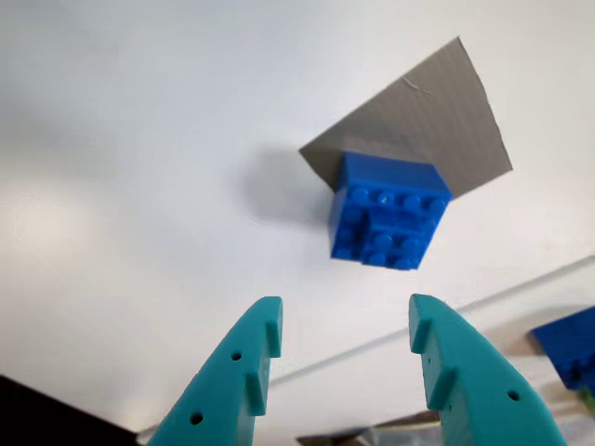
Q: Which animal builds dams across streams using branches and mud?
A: Beavers build dams across streams with branches and mud.
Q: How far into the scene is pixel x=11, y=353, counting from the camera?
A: roughly 17.2 centimetres
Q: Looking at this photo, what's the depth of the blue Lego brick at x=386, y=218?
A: roughly 8.9 centimetres
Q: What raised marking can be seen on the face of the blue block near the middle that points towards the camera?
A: It has small round studs on it.
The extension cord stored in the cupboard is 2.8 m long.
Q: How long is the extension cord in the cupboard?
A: 2.8 m
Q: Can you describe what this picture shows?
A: A gripper with two teal fingers is held above a pale surface, where a blue toy block sits against a grey, angular flat piece, with other items at the lower right.
